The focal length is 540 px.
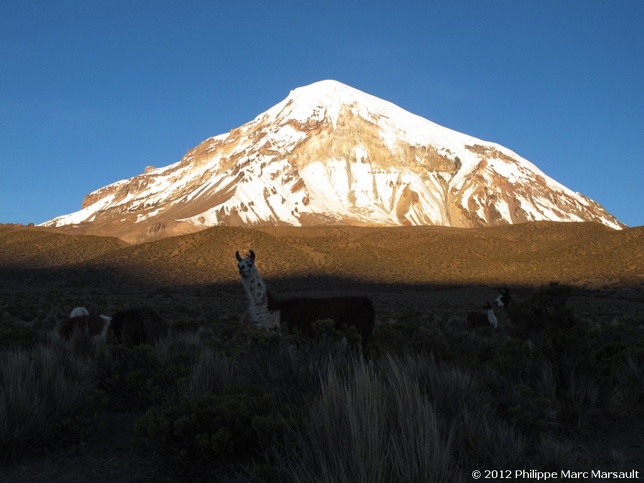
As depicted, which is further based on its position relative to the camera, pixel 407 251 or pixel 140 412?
pixel 407 251

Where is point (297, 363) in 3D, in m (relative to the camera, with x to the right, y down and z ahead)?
(-0.24, 1.23, 5.43)

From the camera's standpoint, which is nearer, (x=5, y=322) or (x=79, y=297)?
(x=5, y=322)

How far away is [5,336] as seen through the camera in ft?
31.6

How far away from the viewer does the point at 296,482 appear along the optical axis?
10.9 feet

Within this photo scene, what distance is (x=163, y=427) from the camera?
405 centimetres

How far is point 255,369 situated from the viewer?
575 cm

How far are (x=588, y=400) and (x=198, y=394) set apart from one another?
399 centimetres

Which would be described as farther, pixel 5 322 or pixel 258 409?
pixel 5 322

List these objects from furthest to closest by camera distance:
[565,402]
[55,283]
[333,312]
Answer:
1. [55,283]
2. [333,312]
3. [565,402]

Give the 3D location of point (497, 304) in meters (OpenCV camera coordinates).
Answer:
(6.90, 2.46, 21.16)

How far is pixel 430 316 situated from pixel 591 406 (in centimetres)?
1857

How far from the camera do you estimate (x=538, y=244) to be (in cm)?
7881

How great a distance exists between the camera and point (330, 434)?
140 inches

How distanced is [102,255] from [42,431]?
7353 centimetres

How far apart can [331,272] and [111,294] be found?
27686 mm

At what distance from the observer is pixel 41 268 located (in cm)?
6631

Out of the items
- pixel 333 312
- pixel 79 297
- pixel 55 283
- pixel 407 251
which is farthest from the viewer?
pixel 407 251

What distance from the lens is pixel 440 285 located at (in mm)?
56125

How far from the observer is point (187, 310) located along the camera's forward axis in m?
25.9

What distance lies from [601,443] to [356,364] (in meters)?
2.50

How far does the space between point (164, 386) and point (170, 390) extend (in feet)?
1.21

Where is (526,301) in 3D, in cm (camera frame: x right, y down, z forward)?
(276, 81, 729)
